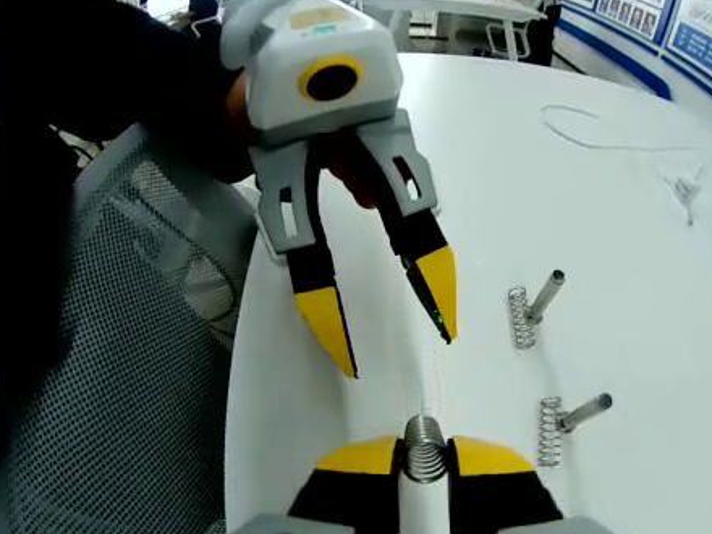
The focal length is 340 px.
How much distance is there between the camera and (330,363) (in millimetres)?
246

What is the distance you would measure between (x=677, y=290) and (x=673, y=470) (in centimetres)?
20.0

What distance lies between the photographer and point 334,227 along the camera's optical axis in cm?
33.2

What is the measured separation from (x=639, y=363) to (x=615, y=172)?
307mm

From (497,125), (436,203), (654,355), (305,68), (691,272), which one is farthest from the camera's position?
(497,125)

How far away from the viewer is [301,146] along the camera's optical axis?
0.17 meters

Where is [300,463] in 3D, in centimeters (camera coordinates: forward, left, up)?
(20.2, 4.4, -13.1)

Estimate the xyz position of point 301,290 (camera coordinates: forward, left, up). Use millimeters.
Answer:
(162, 26, -11)

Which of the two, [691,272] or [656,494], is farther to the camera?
[691,272]

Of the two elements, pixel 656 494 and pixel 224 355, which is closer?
pixel 656 494

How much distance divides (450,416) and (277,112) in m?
0.21

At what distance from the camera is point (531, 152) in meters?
0.40

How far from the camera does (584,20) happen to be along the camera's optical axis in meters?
2.25

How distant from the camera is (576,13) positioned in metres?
2.35

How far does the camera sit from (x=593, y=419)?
0.19 m

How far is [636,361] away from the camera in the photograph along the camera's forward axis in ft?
0.69

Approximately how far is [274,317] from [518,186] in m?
0.30

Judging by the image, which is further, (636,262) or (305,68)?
(636,262)

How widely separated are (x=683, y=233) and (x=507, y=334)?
32.7 centimetres

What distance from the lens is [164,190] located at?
26.3 centimetres

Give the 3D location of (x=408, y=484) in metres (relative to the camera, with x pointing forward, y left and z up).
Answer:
(0.187, -0.028, -0.140)

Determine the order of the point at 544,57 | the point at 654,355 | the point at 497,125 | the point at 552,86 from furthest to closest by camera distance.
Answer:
the point at 544,57 > the point at 552,86 > the point at 497,125 > the point at 654,355

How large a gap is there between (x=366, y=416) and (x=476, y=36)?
268.0 cm
